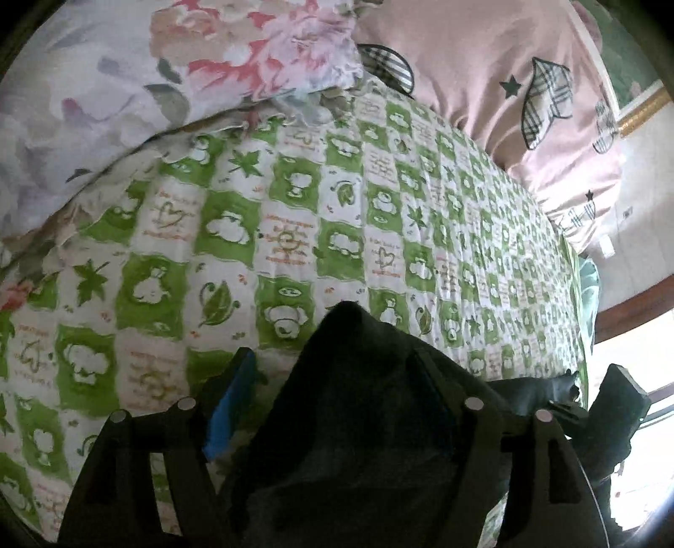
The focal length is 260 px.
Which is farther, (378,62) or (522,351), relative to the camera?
(522,351)

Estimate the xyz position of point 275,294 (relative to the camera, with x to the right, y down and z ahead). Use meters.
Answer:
(-0.032, 0.006, 0.149)

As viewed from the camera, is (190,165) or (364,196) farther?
(364,196)

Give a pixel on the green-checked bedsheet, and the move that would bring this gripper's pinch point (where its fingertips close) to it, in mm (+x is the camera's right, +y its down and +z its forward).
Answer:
(295,236), offset (-23, -65, 36)

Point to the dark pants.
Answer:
(362, 422)

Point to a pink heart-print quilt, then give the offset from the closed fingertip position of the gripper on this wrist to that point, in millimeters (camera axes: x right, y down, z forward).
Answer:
(485, 84), offset (227, -327, 117)

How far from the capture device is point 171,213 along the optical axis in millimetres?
127

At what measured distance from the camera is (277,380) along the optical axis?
0.132 meters

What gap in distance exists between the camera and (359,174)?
21.0cm

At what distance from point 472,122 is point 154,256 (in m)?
0.462

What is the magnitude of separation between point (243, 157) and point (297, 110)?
0.077 m

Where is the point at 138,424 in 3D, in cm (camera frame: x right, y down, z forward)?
(-6.6, 4.8, 6.0)

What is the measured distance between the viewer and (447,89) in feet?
0.886

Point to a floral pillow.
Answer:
[148,84]

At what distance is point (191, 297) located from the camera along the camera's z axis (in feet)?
0.401

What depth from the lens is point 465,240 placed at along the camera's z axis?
0.902ft

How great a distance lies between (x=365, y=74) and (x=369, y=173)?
16.1cm

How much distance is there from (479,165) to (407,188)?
216 millimetres

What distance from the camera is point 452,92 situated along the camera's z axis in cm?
27.4

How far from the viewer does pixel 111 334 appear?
9.3 centimetres

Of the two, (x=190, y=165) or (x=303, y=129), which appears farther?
(x=303, y=129)
